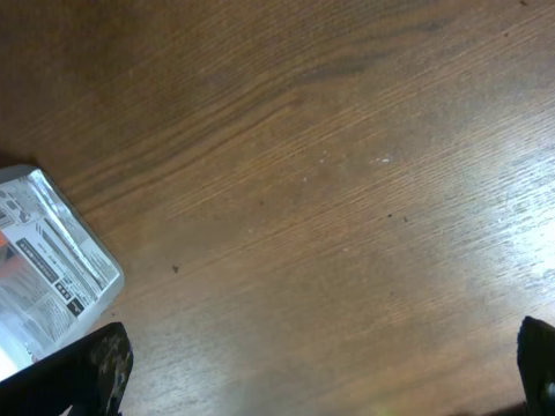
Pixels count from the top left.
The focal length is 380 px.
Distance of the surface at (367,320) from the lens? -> 11.6 in
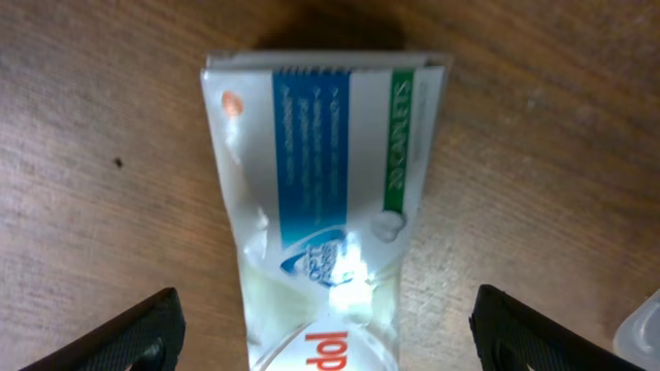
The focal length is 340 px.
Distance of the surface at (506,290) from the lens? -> 5.2 in
